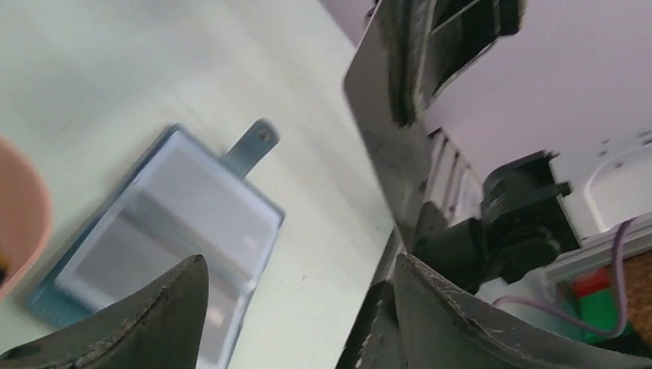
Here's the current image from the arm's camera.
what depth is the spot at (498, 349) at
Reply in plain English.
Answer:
The depth of the spot at (498, 349) is 0.074 m.
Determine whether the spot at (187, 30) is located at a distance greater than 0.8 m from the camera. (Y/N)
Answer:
N
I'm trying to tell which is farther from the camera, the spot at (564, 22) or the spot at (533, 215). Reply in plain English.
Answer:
Between the spot at (564, 22) and the spot at (533, 215), the greater distance from the camera belongs to the spot at (564, 22).
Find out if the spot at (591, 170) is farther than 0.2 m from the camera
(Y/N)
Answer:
Y
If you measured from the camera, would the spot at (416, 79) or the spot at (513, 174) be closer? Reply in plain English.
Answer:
Of the spot at (416, 79) and the spot at (513, 174), the camera is closer to the spot at (416, 79).
